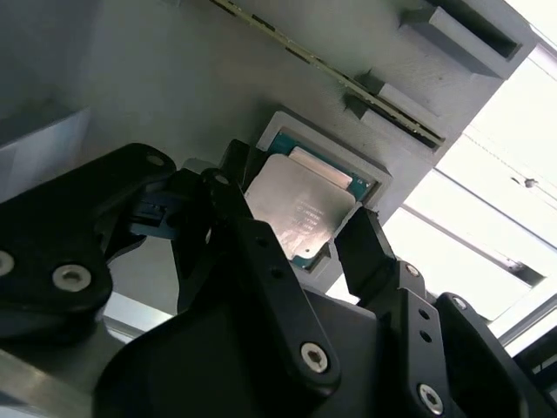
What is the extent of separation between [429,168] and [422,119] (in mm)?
40

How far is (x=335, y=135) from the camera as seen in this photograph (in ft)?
0.484

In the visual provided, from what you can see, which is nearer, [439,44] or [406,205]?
[439,44]

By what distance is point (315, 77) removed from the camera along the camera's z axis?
0.450ft

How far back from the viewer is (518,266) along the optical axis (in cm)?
19.1

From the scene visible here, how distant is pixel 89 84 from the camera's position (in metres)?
0.139

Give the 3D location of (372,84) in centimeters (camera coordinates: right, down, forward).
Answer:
(3.8, -4.9, 13.7)

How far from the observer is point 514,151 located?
0.523 feet

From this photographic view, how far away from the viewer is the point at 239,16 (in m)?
0.122

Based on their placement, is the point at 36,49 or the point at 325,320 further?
the point at 36,49

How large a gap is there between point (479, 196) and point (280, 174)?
10.4cm

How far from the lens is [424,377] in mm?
69

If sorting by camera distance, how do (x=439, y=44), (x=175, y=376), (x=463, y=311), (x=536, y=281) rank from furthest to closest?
1. (x=536, y=281)
2. (x=439, y=44)
3. (x=463, y=311)
4. (x=175, y=376)

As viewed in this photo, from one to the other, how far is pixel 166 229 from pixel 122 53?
0.079 metres

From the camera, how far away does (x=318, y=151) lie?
140 mm

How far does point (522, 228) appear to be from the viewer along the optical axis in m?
0.179

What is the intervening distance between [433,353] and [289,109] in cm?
10.3

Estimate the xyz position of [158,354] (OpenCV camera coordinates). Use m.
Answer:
(-0.020, 0.025, 0.058)

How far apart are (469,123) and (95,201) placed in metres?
0.144

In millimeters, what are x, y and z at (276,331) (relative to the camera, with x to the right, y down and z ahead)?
(0, 23, 63)

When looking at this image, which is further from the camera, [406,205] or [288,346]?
[406,205]

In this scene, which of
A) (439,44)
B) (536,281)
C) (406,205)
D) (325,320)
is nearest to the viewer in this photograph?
(325,320)

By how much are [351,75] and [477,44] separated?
0.044m
